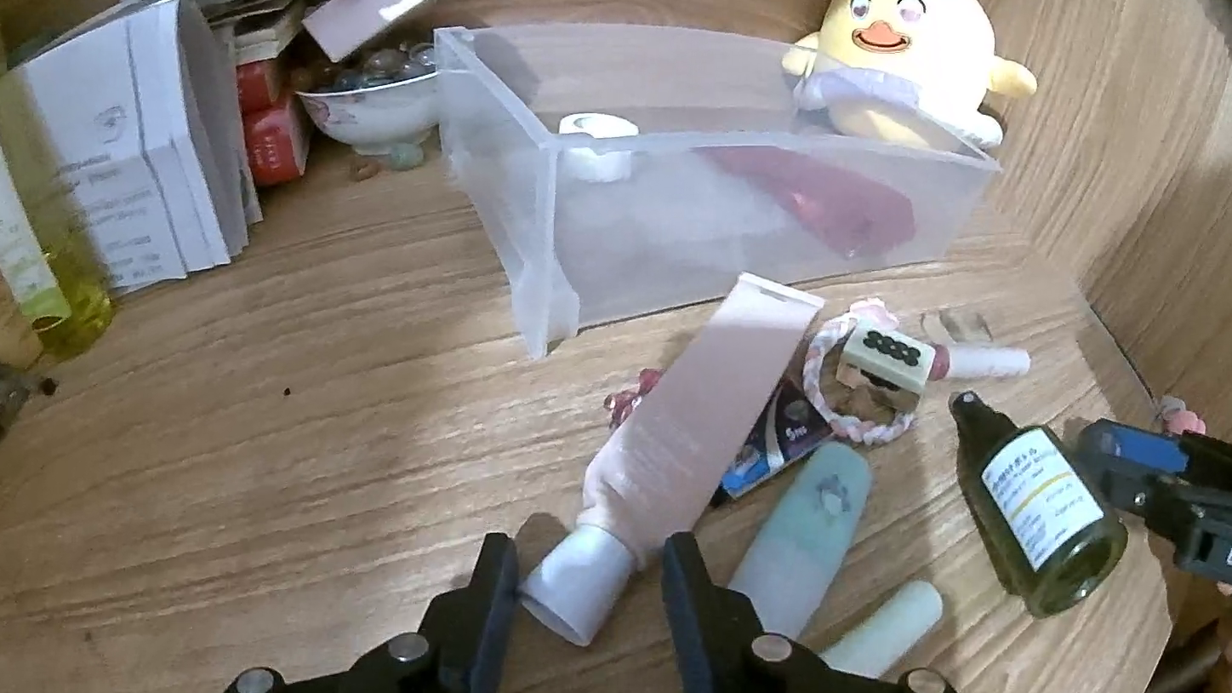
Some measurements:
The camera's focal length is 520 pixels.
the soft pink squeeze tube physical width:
3.0 cm
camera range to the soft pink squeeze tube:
13.5 cm
